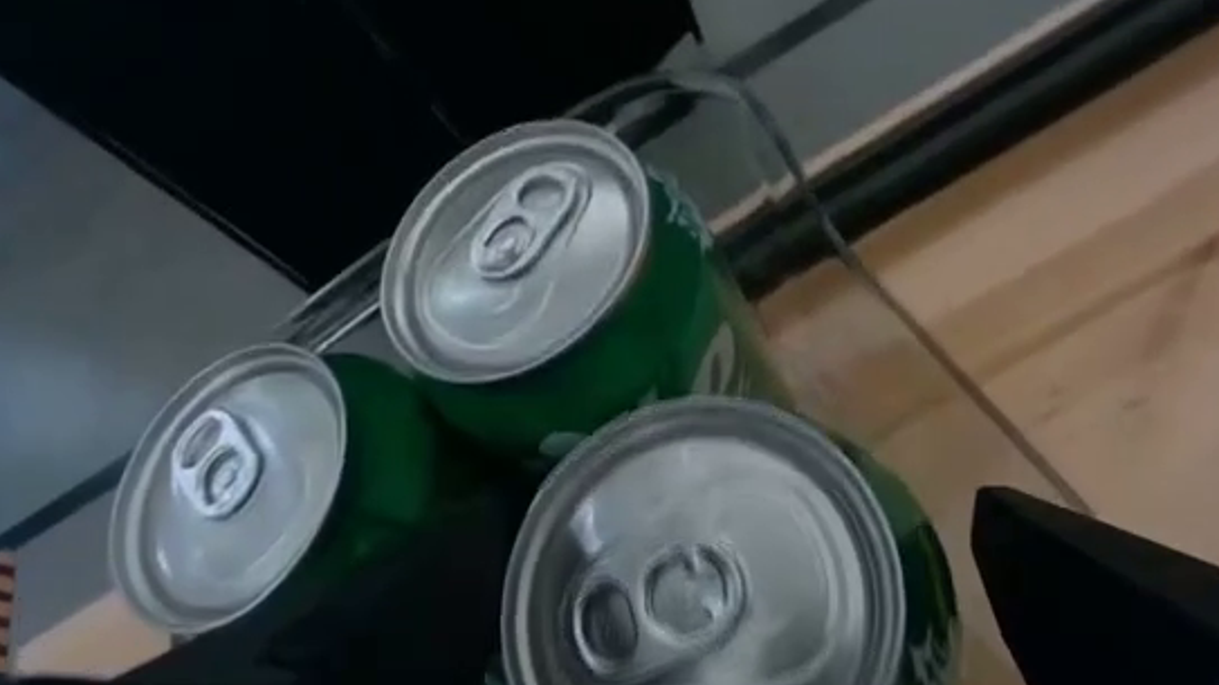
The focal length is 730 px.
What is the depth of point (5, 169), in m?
2.610
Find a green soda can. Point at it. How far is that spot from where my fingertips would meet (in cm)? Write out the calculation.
Where the fingertips would meet: pixel (737, 524), depth ≈ 11.0 cm
Green soda can: pixel (566, 315), depth ≈ 11.7 cm
Forward = object depth - fingertip depth = 11.7 - 11.0 = 0.7 cm
Right of the fingertips ≈ -2.7 cm
Down from the fingertips ≈ -3.2 cm
Distance = √(forward² + right² + down²) = √(0.7² + (-2.7)² + (-3.2)²) = 4.2 cm
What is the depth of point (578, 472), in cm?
10.0
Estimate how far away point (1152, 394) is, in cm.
20.0
